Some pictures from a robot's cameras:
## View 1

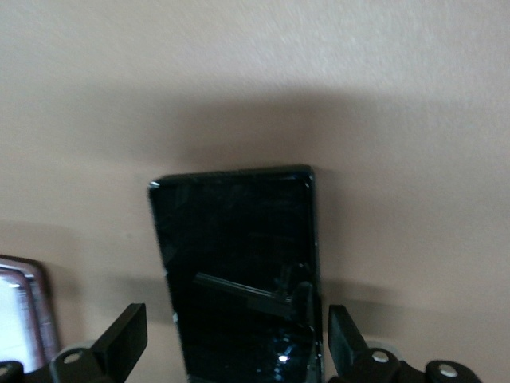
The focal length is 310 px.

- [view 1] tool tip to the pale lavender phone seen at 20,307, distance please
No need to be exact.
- 11 centimeters
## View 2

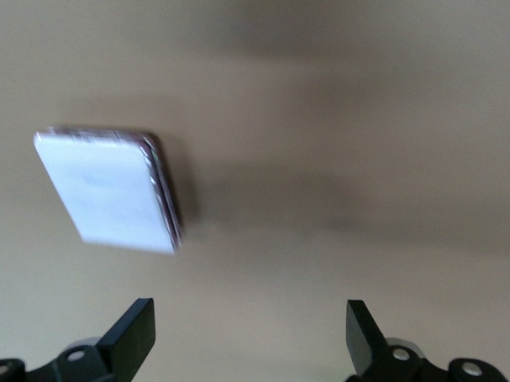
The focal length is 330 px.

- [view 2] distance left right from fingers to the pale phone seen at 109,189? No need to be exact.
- left 9 centimeters
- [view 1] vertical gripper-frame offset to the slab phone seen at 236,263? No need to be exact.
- up 4 centimeters
